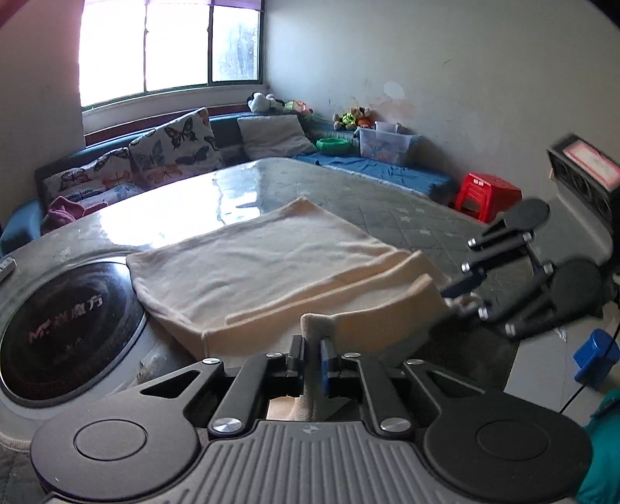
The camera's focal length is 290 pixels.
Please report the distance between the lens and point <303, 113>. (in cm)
236.5

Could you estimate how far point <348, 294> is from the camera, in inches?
10.1

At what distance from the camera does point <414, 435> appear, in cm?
5.5

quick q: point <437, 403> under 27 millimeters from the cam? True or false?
False.

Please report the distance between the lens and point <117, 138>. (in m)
1.438

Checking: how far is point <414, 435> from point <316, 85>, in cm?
292.8

